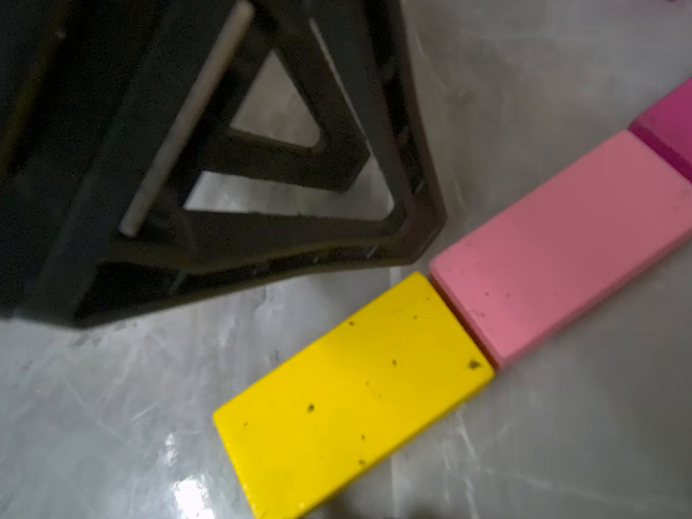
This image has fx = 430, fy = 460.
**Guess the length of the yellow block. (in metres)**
0.060 metres.

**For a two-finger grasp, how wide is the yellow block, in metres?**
0.030 metres.

